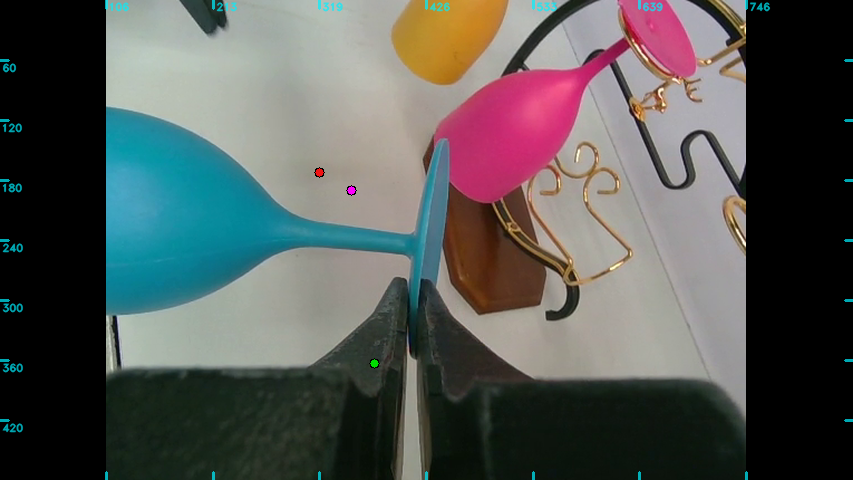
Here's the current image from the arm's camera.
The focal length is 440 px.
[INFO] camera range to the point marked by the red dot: 418 millimeters
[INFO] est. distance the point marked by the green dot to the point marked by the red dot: 363 millimeters
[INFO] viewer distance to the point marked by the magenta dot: 431 millimeters
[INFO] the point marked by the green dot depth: 79 millimeters
